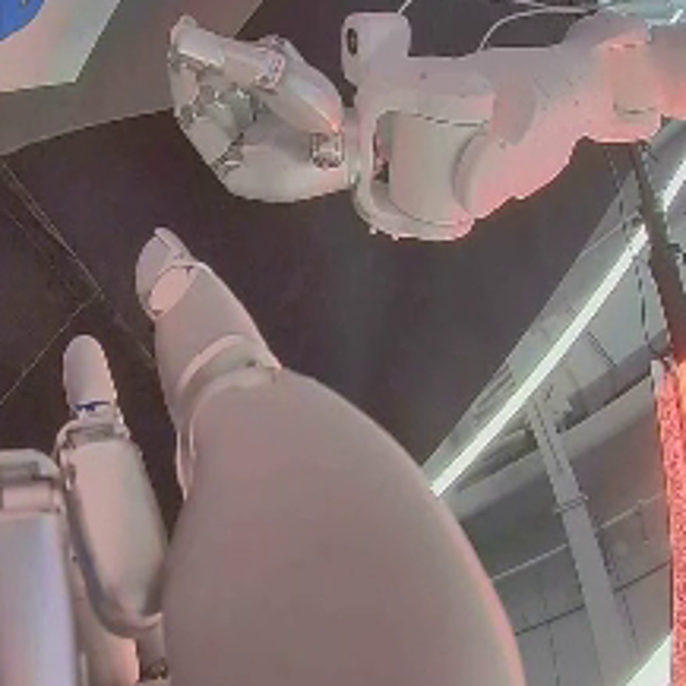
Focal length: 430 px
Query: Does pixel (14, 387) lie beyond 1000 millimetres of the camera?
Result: Nope
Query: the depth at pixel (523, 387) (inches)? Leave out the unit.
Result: 100.0
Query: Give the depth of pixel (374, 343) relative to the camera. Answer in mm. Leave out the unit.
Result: 1287
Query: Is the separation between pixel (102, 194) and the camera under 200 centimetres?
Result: Yep
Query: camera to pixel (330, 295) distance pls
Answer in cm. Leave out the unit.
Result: 120.3
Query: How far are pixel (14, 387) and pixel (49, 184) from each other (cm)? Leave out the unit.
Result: 42.7
